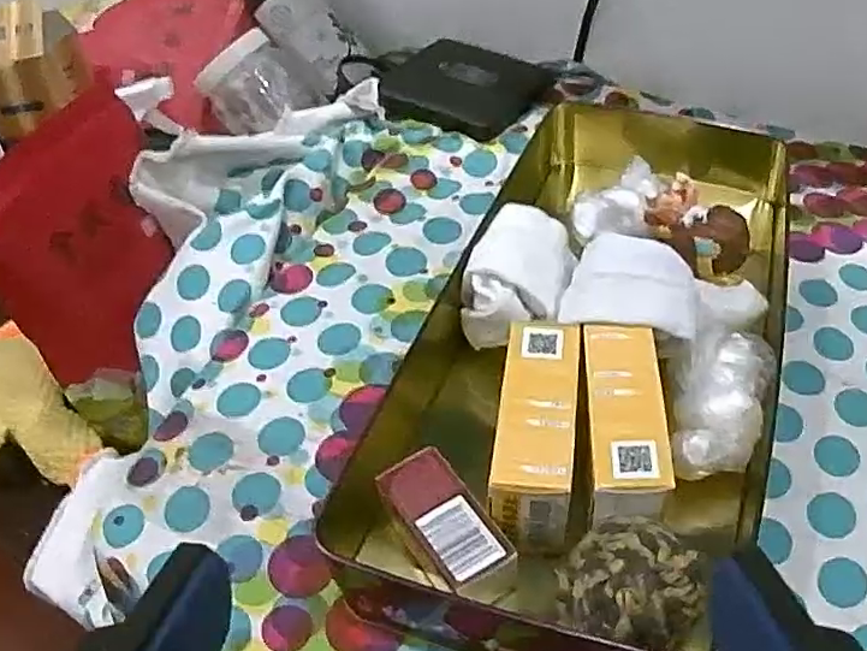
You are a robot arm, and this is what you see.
Which has fewer pixel columns between it and the image's left edge: the spray bottle at (289, 6) or the yellow plush toy at (15, 397)?
(A) the spray bottle
(B) the yellow plush toy
Answer: B
Spin the picture half a turn in its own plane. Which side of the spray bottle at (289, 6) is the yellow plush toy at (15, 397) on then, right or left?
(A) left
(B) right
Answer: B
